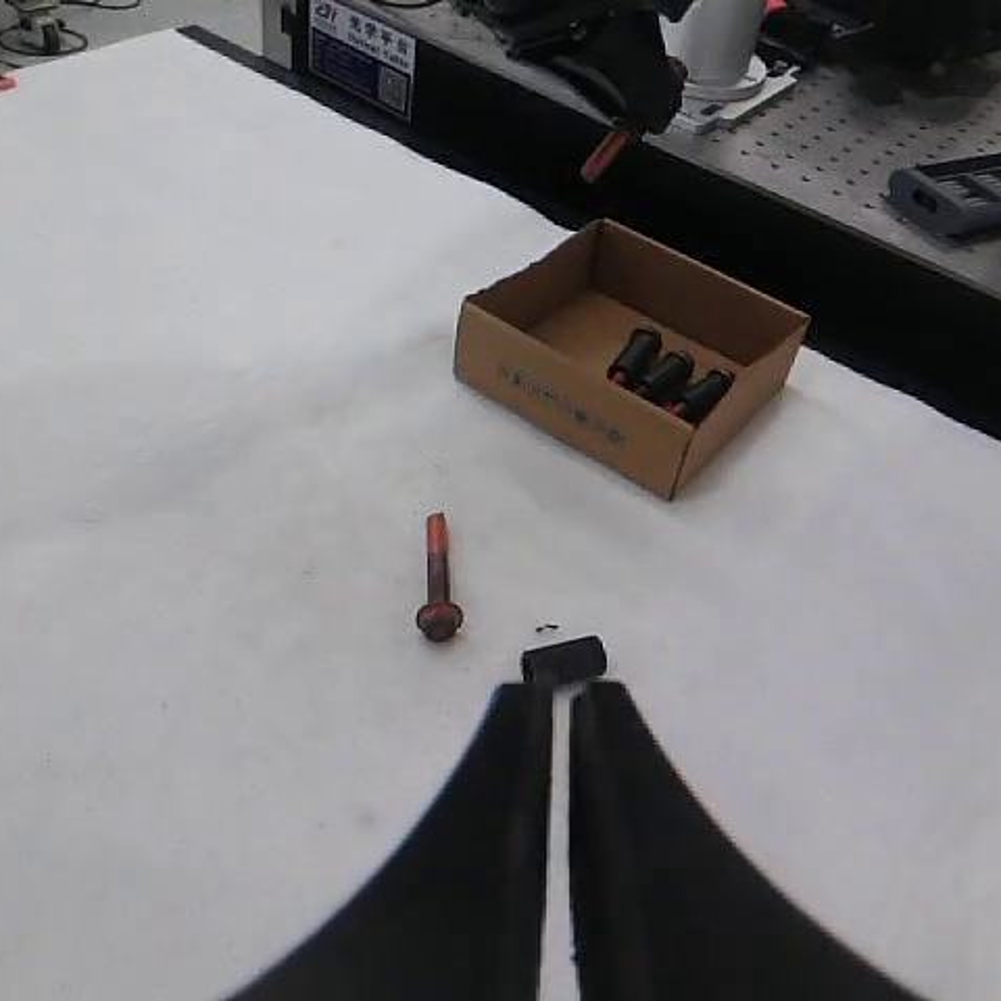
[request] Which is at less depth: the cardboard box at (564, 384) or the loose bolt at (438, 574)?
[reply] The loose bolt
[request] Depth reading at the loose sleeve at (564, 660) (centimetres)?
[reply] 44.6 cm
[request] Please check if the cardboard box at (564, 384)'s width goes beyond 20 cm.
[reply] No
